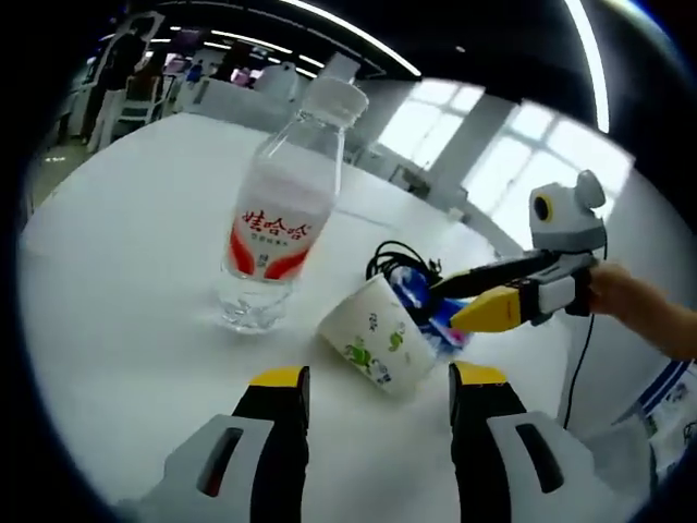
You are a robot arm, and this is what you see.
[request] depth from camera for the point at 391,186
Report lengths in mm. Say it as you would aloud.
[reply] One thousand seventy-nine millimetres.
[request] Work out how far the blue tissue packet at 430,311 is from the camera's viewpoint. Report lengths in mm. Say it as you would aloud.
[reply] Two hundred eighty-five millimetres.
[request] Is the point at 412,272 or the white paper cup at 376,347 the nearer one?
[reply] The white paper cup at 376,347.
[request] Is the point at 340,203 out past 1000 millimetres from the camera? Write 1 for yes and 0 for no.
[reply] 0
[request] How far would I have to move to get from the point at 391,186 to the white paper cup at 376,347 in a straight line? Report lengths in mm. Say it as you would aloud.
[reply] One thousand thirty-three millimetres.
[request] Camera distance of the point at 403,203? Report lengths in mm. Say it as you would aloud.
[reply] Nine hundred six millimetres.
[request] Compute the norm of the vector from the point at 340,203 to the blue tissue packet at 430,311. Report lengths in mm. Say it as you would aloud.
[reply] Three hundred twenty-four millimetres.
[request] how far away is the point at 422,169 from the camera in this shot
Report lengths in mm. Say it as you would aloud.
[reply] Three thousand one hundred seventy-three millimetres.
